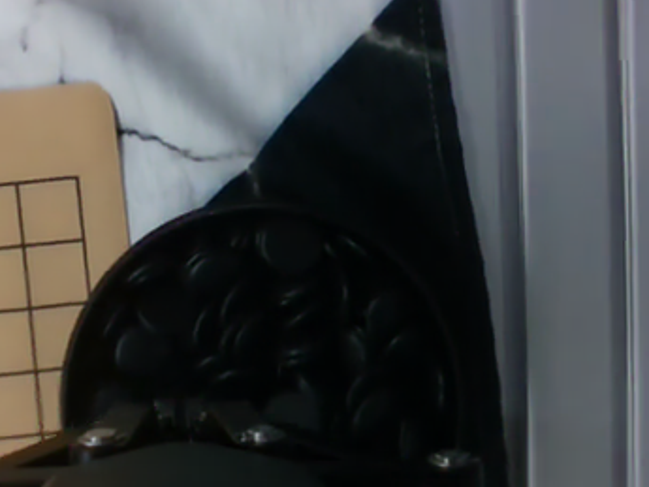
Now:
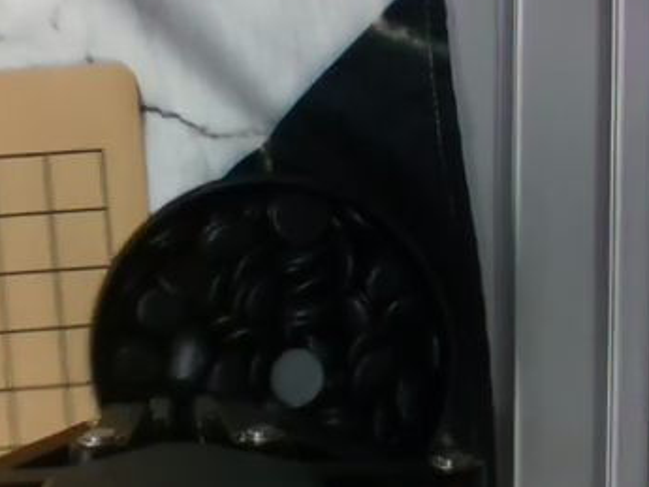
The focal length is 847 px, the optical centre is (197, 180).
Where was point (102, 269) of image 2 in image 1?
[78, 306]
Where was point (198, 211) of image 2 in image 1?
[181, 242]
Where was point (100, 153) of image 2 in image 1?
[76, 180]
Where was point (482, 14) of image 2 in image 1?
[480, 21]
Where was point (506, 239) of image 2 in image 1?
[516, 262]
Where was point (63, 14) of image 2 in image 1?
[32, 33]
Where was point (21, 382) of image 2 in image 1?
out of view
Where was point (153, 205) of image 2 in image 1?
[133, 235]
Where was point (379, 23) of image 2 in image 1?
[370, 33]
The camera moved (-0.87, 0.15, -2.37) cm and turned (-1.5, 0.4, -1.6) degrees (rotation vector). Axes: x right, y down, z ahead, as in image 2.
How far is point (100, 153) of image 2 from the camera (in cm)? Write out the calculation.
In image 1: (76, 180)
Lens distortion: small
With the camera's turn undone = (76, 180) rotated by (1.5, -0.4, 1.6) degrees = (70, 154)
Shift in x = 70 − 100 = -30 px
Pixels from centre = 70 − 197 = -127 px
Depth = (focal length × move right − pixels from centre × move ahead) / shift = (847 × (-0.87) − (-127) × (-2.37)) / (-30) = (-736.89 − 300.99) / (-30) = -1037.88 / (-30) = 34.6 cm
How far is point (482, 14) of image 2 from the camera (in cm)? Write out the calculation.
In image 1: (480, 21)
Lens distortion: small
With the camera's turn undone = (480, 21) rotated by (1.5, -0.4, 1.6) degrees = (480, 6)
Shift in y = 6 − 14 = -8 px, too small to triangulate
Depth by eye ≈ 33.8 cm
